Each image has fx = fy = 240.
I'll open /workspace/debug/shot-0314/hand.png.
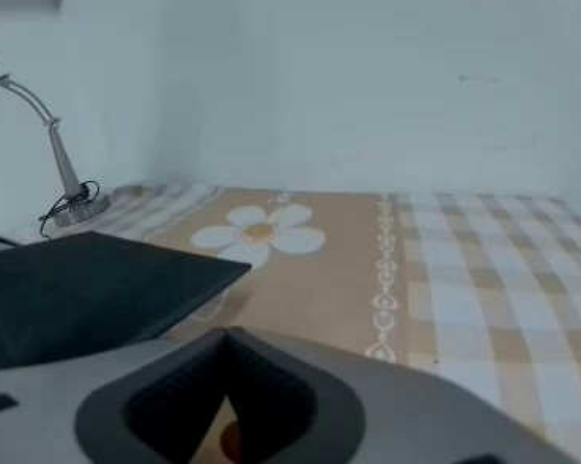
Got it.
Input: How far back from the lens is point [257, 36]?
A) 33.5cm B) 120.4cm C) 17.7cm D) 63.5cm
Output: A)
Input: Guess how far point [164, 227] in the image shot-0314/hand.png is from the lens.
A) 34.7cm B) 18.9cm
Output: A)
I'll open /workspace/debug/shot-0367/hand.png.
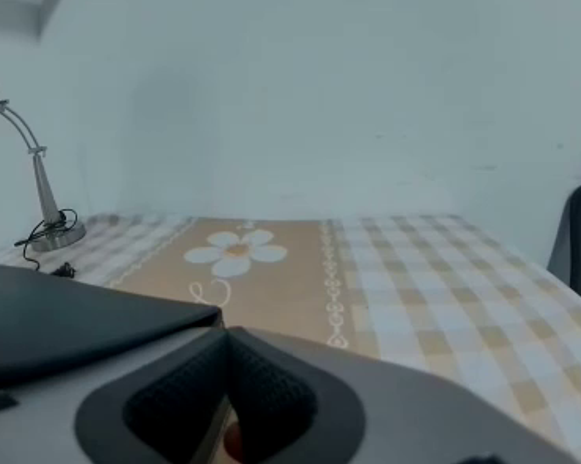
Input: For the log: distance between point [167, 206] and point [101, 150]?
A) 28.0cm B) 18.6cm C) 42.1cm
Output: A)
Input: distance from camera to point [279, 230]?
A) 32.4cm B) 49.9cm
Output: B)
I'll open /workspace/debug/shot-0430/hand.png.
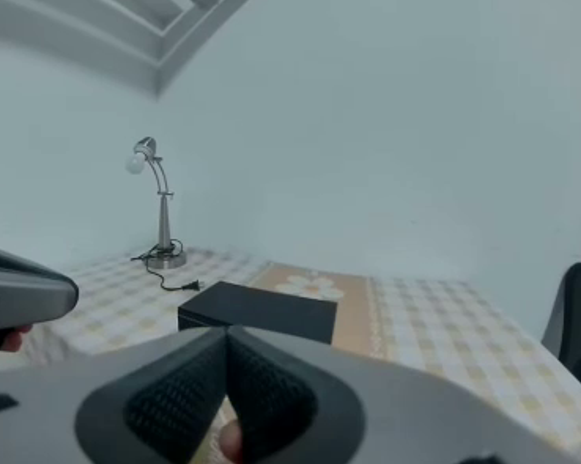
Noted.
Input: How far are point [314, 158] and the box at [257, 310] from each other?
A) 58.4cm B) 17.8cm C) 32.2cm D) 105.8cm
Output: A)
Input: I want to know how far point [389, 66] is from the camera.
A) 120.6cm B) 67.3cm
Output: B)
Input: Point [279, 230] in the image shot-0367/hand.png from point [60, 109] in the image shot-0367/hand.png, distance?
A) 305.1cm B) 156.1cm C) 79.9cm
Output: C)
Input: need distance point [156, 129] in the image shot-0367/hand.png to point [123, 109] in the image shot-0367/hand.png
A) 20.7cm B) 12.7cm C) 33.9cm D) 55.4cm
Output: B)
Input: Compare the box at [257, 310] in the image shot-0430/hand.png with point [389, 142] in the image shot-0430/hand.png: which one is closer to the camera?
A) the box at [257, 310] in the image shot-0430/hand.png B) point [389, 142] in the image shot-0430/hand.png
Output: A)
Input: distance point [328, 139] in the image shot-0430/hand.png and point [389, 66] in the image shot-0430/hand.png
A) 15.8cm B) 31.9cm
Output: B)
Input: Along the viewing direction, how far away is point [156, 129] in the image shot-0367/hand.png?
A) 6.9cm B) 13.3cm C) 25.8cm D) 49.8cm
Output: D)
